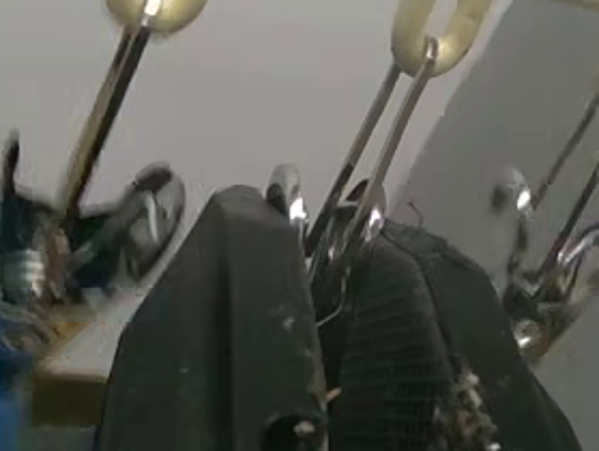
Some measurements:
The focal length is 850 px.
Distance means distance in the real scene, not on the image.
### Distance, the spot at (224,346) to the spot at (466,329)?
2.2 cm

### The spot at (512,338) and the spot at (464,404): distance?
1.1 cm

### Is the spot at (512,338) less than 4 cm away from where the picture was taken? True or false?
False

